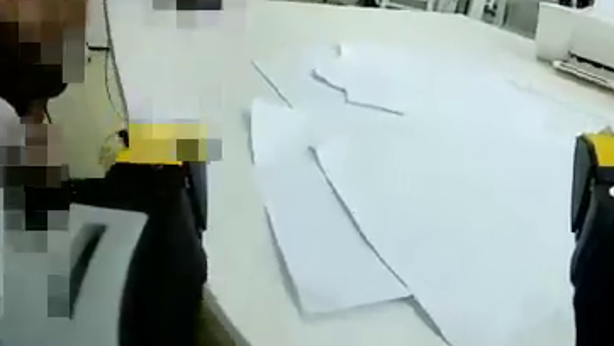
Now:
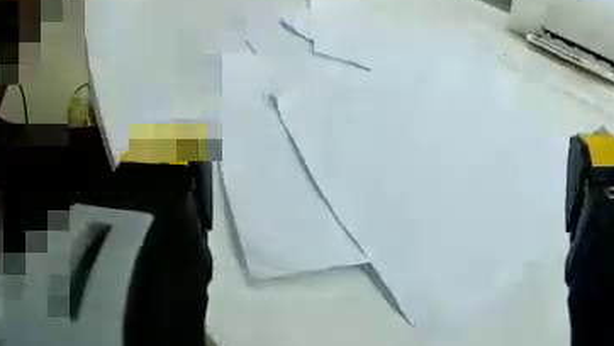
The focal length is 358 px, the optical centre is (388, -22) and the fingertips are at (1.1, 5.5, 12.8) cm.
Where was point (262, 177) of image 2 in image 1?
[308, 224]
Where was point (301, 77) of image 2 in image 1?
[337, 127]
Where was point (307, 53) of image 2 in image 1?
[341, 103]
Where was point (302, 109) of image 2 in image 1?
[341, 158]
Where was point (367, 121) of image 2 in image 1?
[403, 165]
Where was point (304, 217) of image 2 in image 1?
[350, 258]
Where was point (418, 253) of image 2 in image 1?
[456, 283]
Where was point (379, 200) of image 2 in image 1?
[418, 238]
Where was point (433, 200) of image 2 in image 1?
[469, 234]
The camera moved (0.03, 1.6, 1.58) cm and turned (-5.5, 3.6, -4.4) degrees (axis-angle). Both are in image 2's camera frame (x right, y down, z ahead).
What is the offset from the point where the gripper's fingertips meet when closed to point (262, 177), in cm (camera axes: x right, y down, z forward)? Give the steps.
In image 1: (308, 224)
Lens distortion: significant, but it mostly cancels in the depth
Corrected for the turn = (308, 224) rotated by (5.5, -3.6, 4.4) degrees = (273, 173)
Shift in x = 273 - 262 = 11 px
Pixels from centre = 273 - 388 = -115 px
Depth = (focal length * move right - pixels from centre * move ahead) / shift = (358 * 0.03 - (-115) * 1.58) / 11 = (10.74 - (-181.7)) / 11 = 192.44 / 11 = 17.5 cm
Right of the camera ~ -7.4 cm
Down from the camera ~ 11.5 cm
Offset = (right, down, depth) - fingertips = (-7.4, 11.5, 17.5) - (1.1, 5.5, 12.8) = (-8.5, 6.0, 4.7) cm
Is that point where the fingertips would close? no
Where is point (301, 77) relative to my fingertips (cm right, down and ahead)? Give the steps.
In image 1: (337, 127)
Lens distortion: small
Corrected for the turn = (337, 127) rotated by (5.5, -3.6, 4.4) degrees = (306, 85)
Shift in y = 85 - 77 = 8 px, too small to triangulate
Depth by eye ~ 30.5 cm
Right of the camera ~ -7.9 cm
Down from the camera ~ 8.8 cm
Offset = (right, down, depth) - fingertips = (-7.9, 8.8, 30.5) - (1.1, 5.5, 12.8) = (-9.0, 3.3, 17.7) cm
Is that point where the fingertips would close? no
